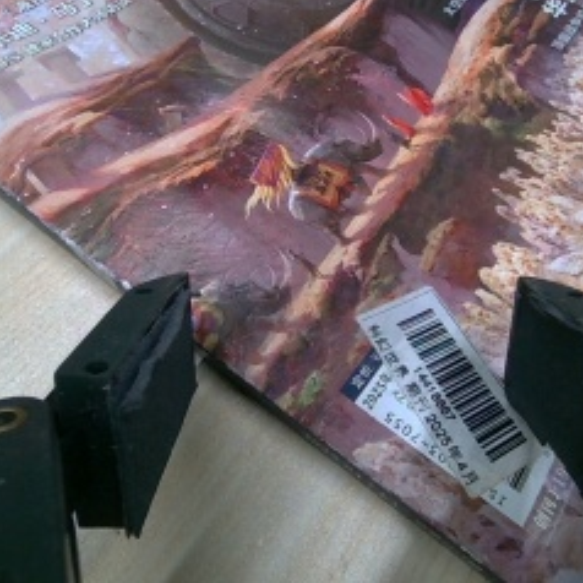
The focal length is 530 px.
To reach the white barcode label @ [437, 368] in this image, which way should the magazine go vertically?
down
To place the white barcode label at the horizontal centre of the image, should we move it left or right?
left
